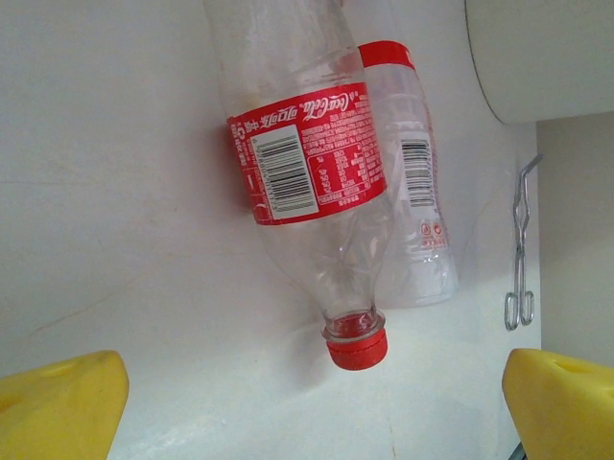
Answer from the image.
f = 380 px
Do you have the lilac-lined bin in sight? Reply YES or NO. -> NO.
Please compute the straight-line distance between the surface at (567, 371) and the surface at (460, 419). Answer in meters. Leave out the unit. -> 0.331
